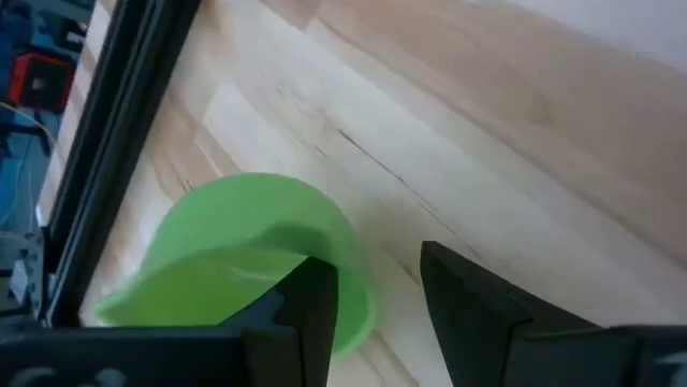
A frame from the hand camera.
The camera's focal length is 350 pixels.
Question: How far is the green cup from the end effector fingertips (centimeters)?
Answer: 3.7 cm.

